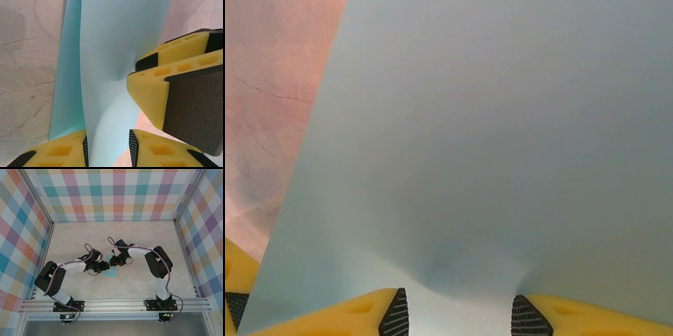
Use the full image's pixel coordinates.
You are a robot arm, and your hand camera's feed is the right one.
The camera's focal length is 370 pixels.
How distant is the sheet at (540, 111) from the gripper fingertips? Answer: 5 centimetres
